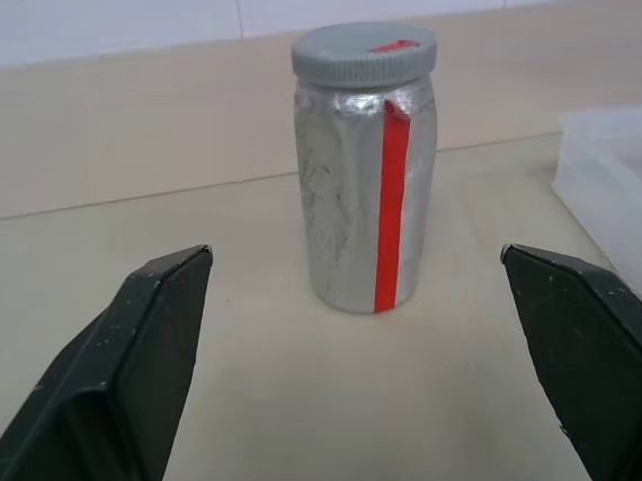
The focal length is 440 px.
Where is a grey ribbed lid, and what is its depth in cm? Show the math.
Position in the image: (351, 54)
Endpoints: (292, 55), (435, 55)
Span in the image = 435 - 292 = 143 px
Physical span ≈ 4.8 cm
Distance = focal length * physical span / span in the image = 440 * 4.8 / 143 = 14.8 cm
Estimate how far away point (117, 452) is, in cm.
6.3
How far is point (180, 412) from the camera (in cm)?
7.9
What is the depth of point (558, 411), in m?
0.080
